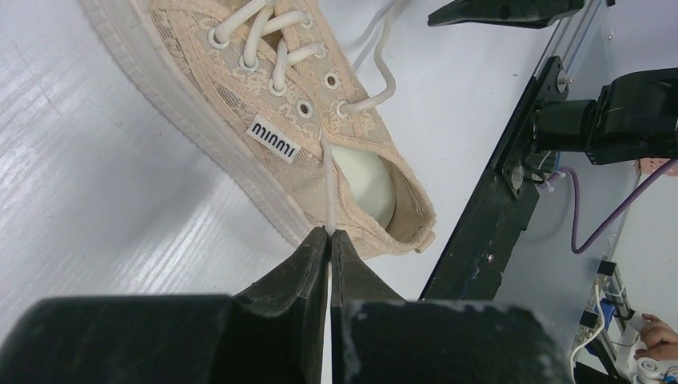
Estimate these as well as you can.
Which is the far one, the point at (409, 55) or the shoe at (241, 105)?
the point at (409, 55)
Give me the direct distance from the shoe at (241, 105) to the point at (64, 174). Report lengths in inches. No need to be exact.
4 inches
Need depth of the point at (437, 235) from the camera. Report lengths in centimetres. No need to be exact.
35 centimetres
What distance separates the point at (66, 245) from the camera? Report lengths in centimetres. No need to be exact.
17 centimetres
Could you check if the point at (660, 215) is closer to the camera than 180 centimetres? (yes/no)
yes
